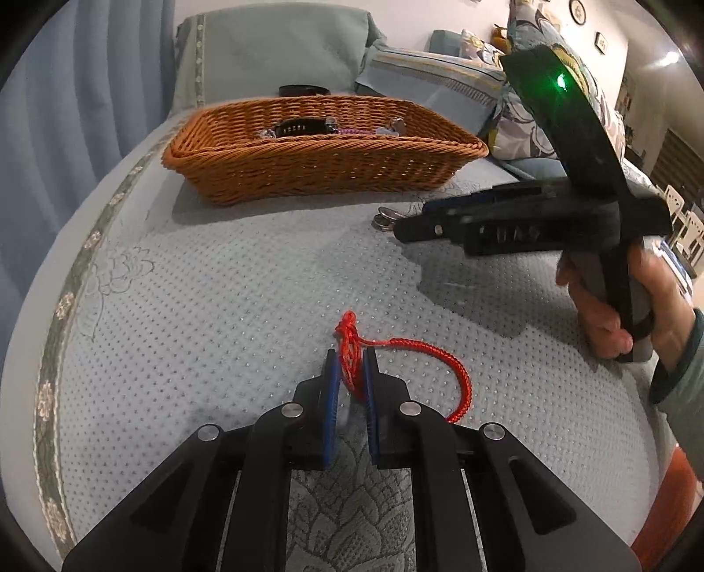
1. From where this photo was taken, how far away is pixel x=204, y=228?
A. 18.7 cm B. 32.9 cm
A. 18.7 cm
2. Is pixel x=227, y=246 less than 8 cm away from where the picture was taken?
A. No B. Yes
A. No
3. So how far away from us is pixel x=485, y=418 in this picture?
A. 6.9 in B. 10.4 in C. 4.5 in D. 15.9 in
C. 4.5 in
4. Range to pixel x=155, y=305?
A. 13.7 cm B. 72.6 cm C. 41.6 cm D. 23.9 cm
A. 13.7 cm
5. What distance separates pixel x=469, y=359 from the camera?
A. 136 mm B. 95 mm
A. 136 mm
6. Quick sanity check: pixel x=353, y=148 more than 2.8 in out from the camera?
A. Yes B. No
A. Yes
